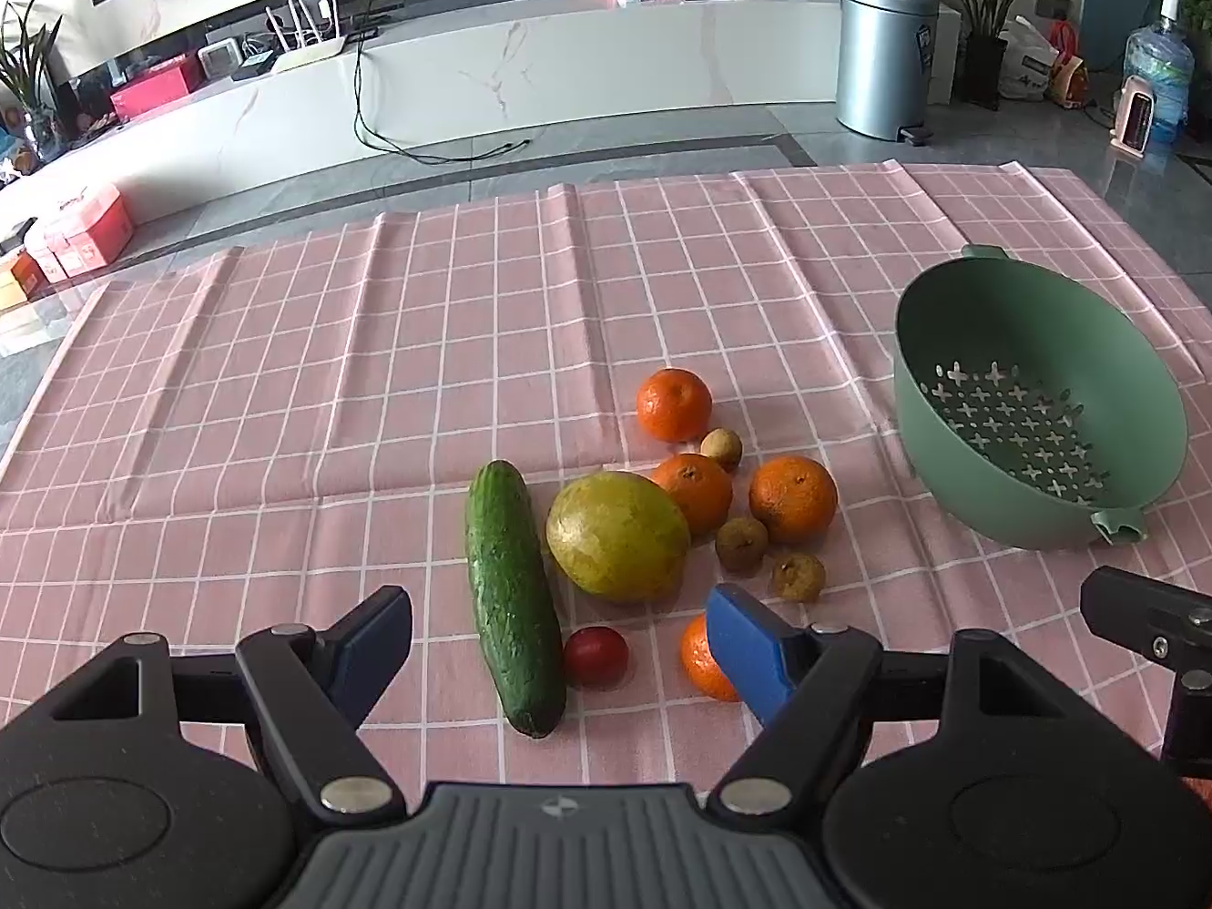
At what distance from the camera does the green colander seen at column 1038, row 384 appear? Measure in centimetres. Maybe 37.8 cm.
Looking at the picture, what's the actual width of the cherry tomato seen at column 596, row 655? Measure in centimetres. About 3.1 cm across.
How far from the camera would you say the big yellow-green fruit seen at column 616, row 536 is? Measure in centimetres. 29.8 cm or so.
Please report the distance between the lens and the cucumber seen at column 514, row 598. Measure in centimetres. It's 30.6 cm away.
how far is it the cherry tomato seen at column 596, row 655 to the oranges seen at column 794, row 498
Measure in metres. 0.124 m
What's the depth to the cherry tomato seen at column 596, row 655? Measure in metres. Estimated at 0.299 m.
